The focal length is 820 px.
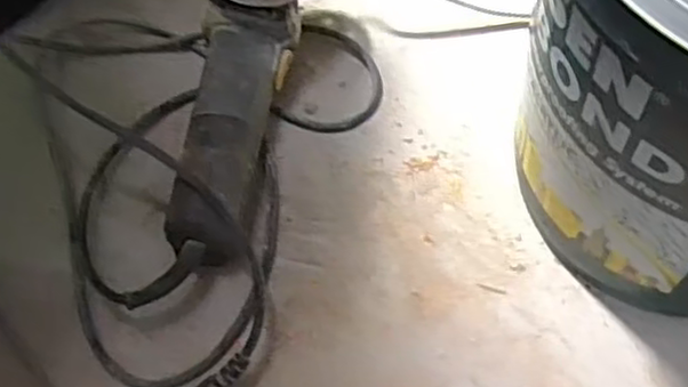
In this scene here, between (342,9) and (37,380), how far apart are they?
38.8 cm

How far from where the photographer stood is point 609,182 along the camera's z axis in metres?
0.47

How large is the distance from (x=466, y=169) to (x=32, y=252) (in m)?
0.33

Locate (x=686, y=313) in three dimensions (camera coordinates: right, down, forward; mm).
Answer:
(246, 86, 567)

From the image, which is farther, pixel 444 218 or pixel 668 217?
pixel 444 218

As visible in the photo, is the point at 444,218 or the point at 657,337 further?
the point at 444,218

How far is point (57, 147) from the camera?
0.67m

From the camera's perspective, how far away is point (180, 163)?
0.59m

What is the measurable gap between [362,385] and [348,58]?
28.1 cm

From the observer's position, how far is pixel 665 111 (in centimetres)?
38.5

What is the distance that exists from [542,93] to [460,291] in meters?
0.17

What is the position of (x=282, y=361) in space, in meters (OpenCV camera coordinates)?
(-0.042, 0.119, 0.578)

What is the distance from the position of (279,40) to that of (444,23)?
15.6 centimetres

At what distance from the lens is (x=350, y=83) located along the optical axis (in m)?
0.69

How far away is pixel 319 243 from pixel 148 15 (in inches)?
10.67

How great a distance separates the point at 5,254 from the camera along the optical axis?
0.62m

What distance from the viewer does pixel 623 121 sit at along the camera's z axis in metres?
0.42

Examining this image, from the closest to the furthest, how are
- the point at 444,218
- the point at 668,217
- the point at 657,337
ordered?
the point at 668,217, the point at 657,337, the point at 444,218

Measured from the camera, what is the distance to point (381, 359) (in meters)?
0.58

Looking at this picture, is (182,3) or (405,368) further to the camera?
(182,3)

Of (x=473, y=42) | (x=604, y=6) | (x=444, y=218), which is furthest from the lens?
(x=473, y=42)

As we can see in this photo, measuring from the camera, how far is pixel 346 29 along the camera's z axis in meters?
0.72

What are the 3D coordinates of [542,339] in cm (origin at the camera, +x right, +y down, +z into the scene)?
(14.2, 10.5, 57.2)
